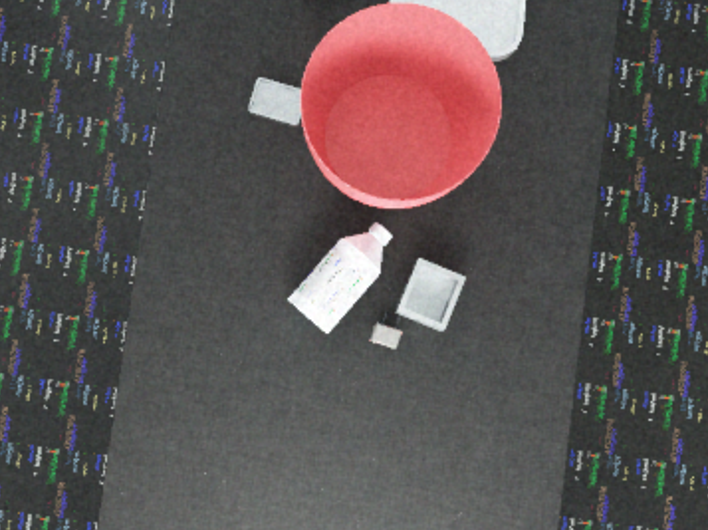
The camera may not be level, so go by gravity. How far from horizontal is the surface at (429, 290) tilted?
0 degrees
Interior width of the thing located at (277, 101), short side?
44 mm
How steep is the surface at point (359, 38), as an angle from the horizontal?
82 degrees
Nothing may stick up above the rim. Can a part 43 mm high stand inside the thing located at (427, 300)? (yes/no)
no
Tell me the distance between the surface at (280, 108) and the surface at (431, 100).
207 mm
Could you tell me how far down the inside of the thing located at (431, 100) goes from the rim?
153 mm
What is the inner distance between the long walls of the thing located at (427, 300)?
53 mm
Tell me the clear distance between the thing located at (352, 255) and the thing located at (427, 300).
39 mm
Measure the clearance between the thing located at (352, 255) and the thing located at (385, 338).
41 mm
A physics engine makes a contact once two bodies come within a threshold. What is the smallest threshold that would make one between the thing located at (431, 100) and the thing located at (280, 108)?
29 mm
